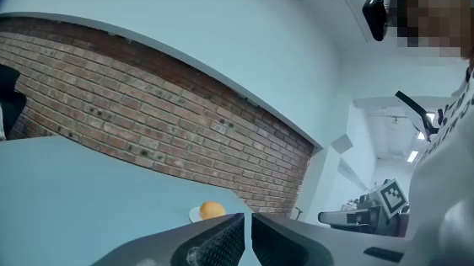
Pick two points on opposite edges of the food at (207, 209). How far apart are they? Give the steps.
Real span ~ 7.5 cm
Edges: (200, 211), (222, 207)
Span in the image = sqrt((222 - 200)**2 + (211 - 207)**2) = 22 px
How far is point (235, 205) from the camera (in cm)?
64.7
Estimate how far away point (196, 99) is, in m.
0.723
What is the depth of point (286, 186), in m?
1.236
